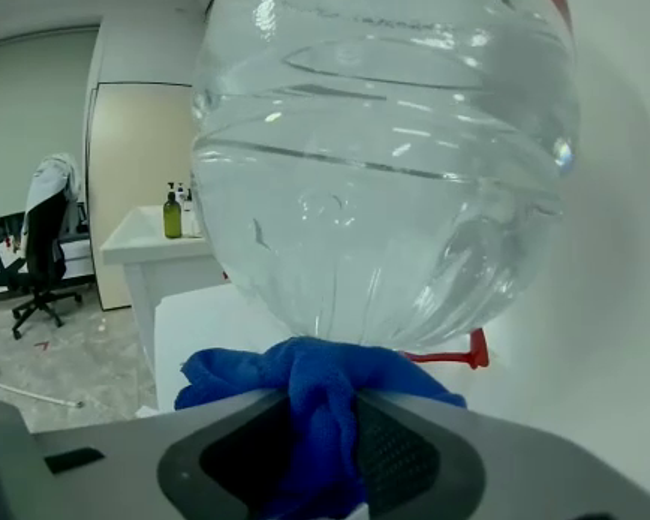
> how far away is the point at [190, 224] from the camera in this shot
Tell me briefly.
Around 67.7 centimetres.
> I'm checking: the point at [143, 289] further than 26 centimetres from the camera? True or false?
True
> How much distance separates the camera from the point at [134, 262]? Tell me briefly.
Maybe 52.6 centimetres.
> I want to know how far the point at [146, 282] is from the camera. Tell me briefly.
Estimated at 56.0 centimetres.
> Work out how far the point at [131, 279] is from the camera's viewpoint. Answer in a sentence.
It's roughly 52.8 centimetres from the lens.
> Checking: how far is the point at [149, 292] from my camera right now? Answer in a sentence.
It's roughly 57.2 centimetres from the lens.
